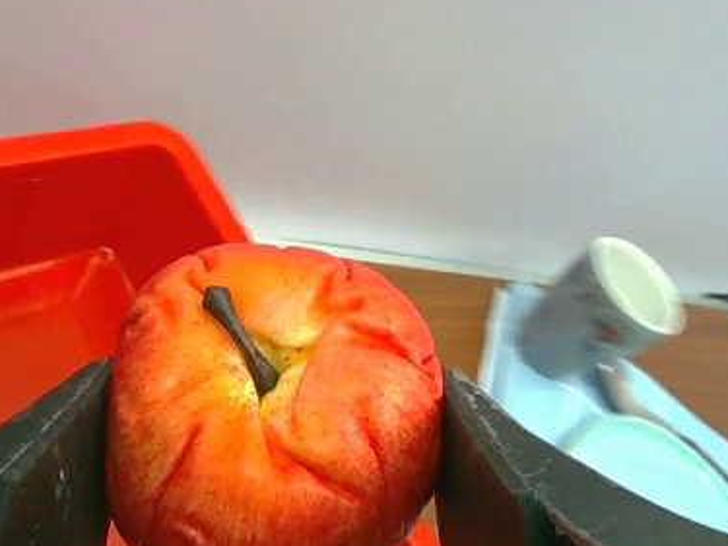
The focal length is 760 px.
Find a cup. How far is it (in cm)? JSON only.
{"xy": [614, 304], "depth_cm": 44.3}
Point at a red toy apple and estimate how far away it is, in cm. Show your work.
Position in the image: (274, 410)
Edges: (108, 413), (439, 445)
Apparent size = √((439 − 108)² + (445 − 413)²) = 333 px
True size ≈ 5.3 cm
Depth = focal length × true size / apparent size = 760 × 5.3 / 333 = 12.1 cm
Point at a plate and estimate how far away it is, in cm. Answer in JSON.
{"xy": [641, 455], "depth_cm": 50.4}
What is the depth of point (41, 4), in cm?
29.9
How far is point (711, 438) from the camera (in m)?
0.573
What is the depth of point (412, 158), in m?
0.444
